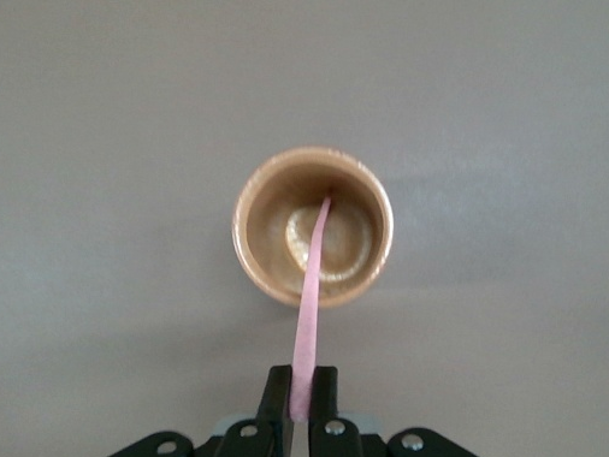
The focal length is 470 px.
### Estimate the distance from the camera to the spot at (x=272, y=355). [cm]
36.1 centimetres.

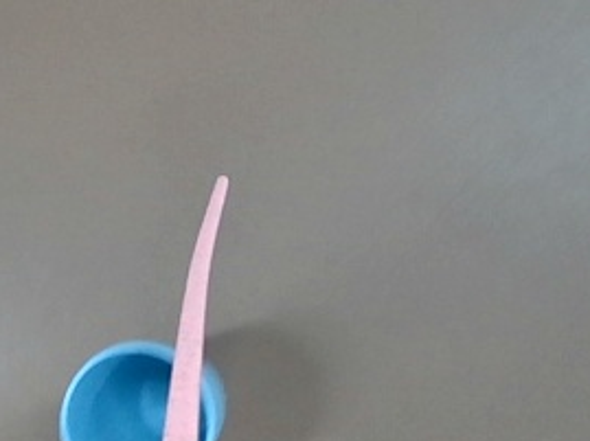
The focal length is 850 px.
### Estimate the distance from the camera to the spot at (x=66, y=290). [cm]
53.7 centimetres.

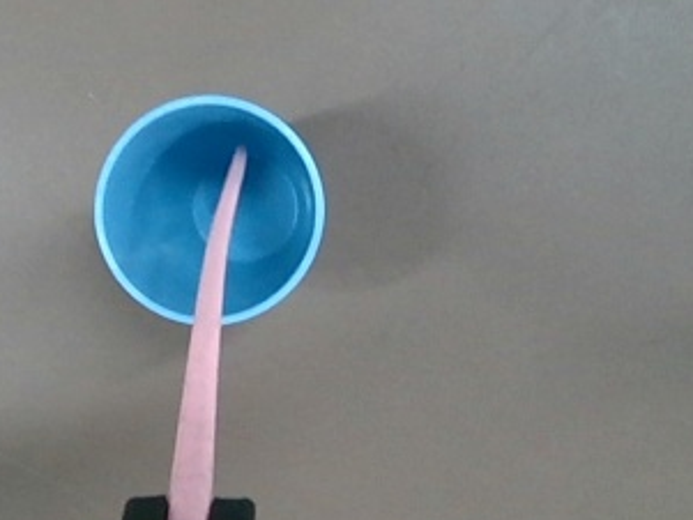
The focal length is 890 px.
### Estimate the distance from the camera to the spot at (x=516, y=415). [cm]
41.3 centimetres.

